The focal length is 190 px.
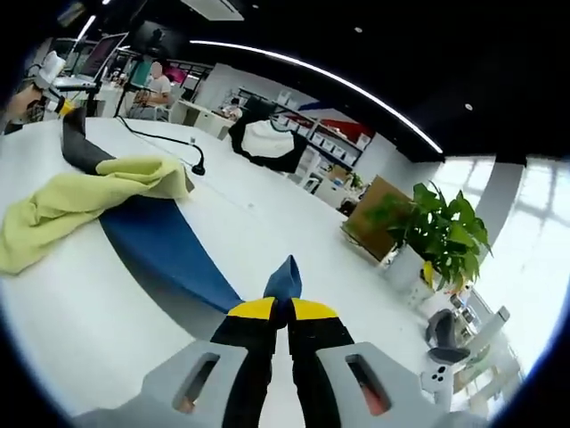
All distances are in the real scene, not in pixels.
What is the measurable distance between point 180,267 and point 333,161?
492.5cm

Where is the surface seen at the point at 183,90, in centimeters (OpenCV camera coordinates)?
(-132.0, -162.3, 183.4)

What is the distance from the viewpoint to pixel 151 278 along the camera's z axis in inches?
6.03

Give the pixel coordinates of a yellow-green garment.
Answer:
(85, 201)

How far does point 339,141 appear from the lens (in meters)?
4.539

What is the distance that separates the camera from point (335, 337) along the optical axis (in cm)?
6.4

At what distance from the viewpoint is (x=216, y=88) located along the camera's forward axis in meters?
5.058

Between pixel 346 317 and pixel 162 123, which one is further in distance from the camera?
pixel 162 123

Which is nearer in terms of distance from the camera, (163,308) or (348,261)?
(163,308)

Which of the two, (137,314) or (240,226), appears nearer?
(137,314)

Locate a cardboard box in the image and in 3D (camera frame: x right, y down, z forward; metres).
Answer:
(372, 214), at (0.271, 0.004, 0.522)

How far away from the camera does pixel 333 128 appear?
15.112 feet

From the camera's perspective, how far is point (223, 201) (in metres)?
0.393

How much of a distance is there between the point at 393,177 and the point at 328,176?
278.1cm

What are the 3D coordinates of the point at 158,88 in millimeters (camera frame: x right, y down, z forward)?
(-1465, -1473, 1489)

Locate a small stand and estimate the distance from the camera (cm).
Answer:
(198, 168), 43.3 cm

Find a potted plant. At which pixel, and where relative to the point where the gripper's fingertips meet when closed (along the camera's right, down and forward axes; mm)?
(434, 234), offset (392, 0, 252)

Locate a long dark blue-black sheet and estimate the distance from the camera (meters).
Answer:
(165, 241), 0.195 meters

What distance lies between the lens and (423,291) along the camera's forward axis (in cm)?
36.7

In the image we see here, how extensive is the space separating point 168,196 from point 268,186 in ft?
1.419

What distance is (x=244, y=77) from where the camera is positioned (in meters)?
4.807

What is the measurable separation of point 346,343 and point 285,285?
0.071 metres
